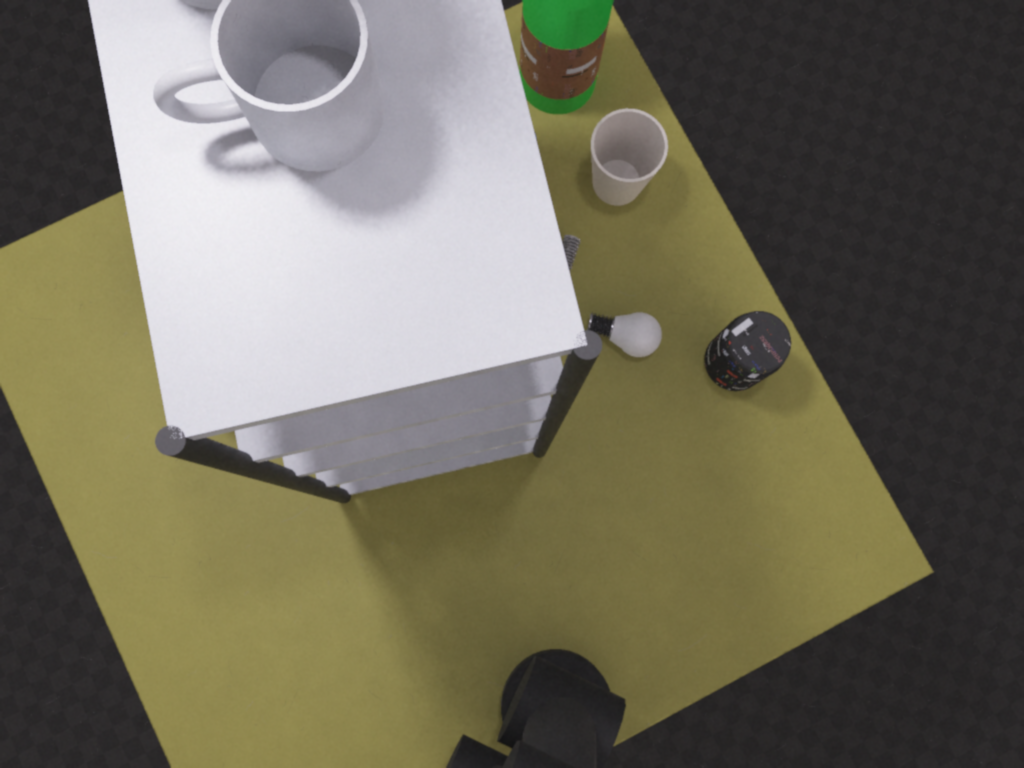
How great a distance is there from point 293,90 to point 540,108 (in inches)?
26.04

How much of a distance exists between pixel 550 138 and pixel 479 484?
1.305ft

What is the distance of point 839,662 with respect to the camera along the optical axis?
5.716ft

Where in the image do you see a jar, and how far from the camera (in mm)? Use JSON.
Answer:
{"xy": [747, 351], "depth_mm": 1011}

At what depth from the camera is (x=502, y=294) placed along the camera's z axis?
1.731ft

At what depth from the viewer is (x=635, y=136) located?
1.101 m

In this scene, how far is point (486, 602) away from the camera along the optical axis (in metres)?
1.084

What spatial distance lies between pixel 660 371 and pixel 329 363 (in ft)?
2.152

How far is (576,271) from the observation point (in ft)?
3.744

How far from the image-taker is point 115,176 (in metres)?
1.855

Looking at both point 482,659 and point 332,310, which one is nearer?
point 332,310

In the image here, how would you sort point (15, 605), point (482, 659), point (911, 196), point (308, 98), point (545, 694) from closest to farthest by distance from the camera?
point (308, 98)
point (545, 694)
point (482, 659)
point (15, 605)
point (911, 196)

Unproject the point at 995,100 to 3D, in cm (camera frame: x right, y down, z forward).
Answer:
(89.3, -52.3, 190.3)

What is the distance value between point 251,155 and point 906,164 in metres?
1.618

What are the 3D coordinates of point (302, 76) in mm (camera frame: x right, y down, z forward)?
(-110, -161, 540)

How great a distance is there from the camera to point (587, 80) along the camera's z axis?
1106mm

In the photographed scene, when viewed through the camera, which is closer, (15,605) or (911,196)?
(15,605)

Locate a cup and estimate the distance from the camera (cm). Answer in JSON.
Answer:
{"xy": [626, 154], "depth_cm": 114.3}

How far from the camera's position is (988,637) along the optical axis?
68.99 inches
